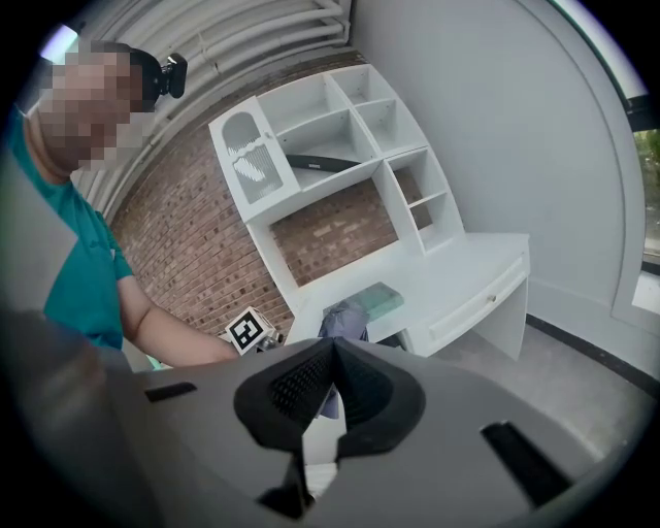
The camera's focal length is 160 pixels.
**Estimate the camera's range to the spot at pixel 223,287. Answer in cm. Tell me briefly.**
The depth of the spot at pixel 223,287 is 101.0cm.

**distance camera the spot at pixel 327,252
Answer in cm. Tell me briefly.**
The camera is separated from the spot at pixel 327,252 by 99.4cm.

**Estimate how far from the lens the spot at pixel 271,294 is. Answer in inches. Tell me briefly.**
Along the camera's viewing axis, the spot at pixel 271,294 is 40.7in out.

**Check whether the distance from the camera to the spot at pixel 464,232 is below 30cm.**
No.

